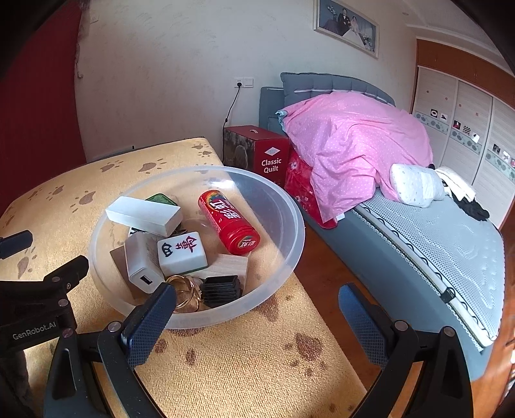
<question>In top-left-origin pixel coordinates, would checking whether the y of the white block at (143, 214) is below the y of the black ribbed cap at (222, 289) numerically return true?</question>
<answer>yes</answer>
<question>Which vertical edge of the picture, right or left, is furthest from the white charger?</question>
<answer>right</answer>
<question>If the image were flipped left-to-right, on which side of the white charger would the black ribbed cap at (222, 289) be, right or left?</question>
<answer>left</answer>
